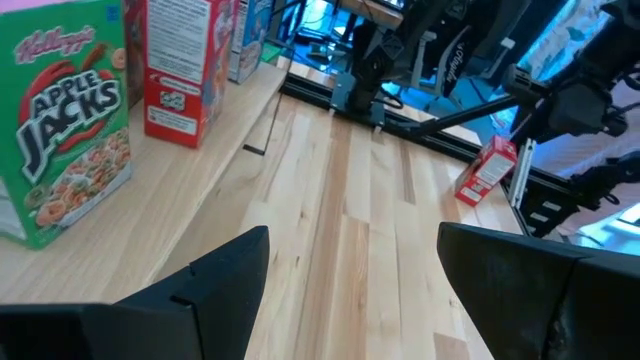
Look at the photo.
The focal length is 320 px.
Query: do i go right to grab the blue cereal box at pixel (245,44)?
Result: No
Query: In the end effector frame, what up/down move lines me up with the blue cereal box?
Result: Up 7.7cm
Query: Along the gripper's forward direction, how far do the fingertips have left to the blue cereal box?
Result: ~27.4cm
